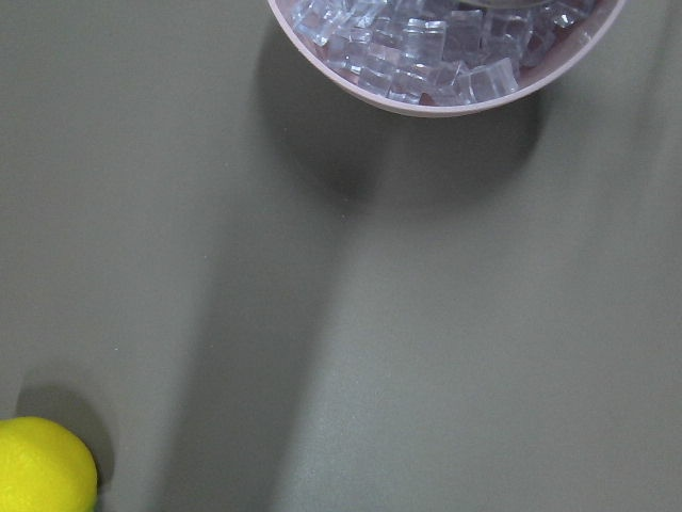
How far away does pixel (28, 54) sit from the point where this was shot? I'd estimate 36 cm.
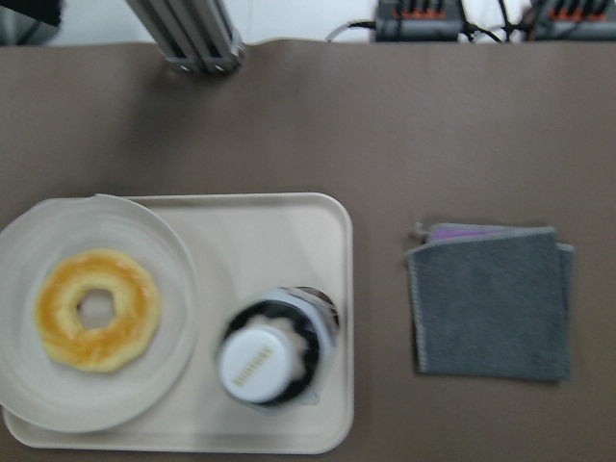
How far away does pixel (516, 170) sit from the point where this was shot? I'd estimate 40 cm.
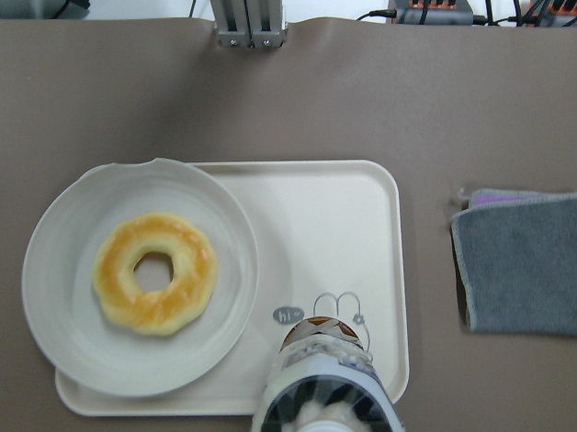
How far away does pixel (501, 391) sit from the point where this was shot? I'd estimate 38 cm.
